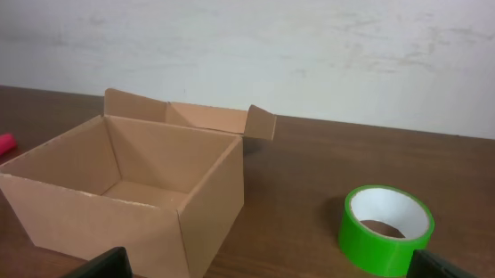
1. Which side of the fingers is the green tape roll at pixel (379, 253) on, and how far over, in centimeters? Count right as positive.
+10
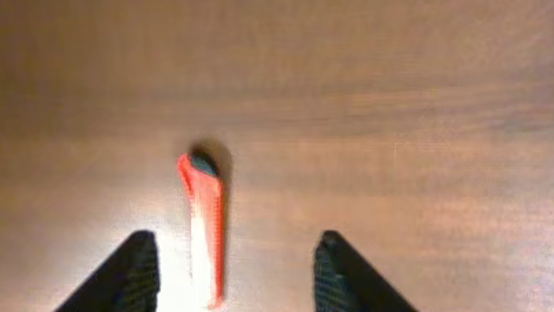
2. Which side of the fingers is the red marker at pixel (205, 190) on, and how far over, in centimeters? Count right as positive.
-3
